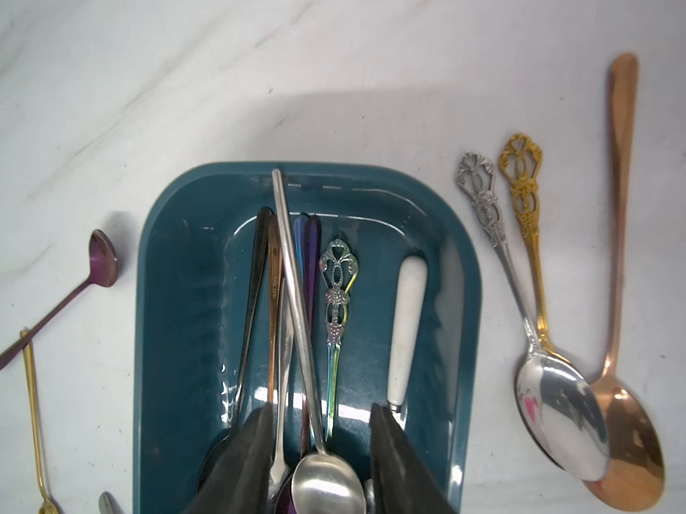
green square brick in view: No
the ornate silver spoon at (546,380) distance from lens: 16 cm
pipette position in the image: No pipette visible
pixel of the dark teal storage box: (168,312)
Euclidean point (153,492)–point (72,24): 33 cm
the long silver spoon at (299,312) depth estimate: 16 cm
